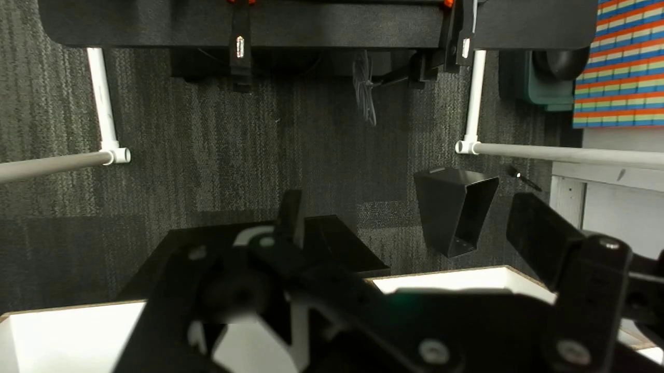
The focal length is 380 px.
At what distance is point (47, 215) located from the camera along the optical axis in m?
1.096

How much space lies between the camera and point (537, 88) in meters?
1.219

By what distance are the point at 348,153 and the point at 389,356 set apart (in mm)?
1185

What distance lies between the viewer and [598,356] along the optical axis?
0.067 meters

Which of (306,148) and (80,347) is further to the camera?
(306,148)

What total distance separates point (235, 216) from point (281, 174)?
0.644 feet

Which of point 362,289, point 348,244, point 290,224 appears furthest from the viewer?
point 348,244

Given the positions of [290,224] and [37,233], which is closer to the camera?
[290,224]

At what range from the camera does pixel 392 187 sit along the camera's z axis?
1299mm

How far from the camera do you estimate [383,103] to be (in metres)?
1.241

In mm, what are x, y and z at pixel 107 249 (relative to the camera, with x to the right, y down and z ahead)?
(-677, 184, 1140)

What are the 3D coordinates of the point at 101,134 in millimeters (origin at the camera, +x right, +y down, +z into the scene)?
(-646, -150, 1064)

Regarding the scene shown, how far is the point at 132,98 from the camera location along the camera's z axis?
109.1 centimetres

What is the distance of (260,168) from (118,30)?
74.0cm

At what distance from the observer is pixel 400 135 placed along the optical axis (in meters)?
1.273

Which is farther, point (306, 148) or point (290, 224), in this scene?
point (306, 148)

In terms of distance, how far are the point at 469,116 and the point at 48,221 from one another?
1.340 metres

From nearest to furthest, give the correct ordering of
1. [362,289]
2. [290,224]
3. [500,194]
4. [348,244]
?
[362,289] < [290,224] < [348,244] < [500,194]

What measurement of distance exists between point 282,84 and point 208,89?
0.721ft

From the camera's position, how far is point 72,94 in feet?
3.454

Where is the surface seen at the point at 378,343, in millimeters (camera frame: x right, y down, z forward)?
(9, 29, 72)

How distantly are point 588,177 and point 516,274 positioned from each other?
2.469ft

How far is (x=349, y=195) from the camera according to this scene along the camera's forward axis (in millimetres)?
1269
